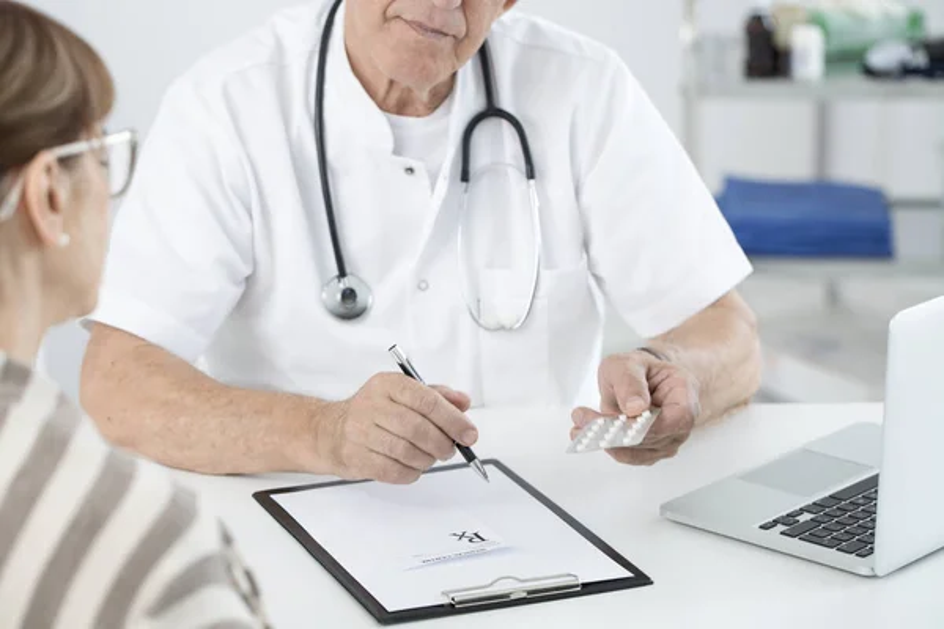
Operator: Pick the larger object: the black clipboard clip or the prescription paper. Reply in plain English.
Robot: When sizing up the black clipboard clip and the prescription paper, the larger one is the prescription paper.
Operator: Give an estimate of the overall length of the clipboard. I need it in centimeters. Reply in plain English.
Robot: Tip to tip, the clipboard measures about 34 centimeters.
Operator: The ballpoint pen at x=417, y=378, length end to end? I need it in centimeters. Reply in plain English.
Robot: The object referred to as the ballpoint pen at x=417, y=378 is roughly 15 centimeters long.
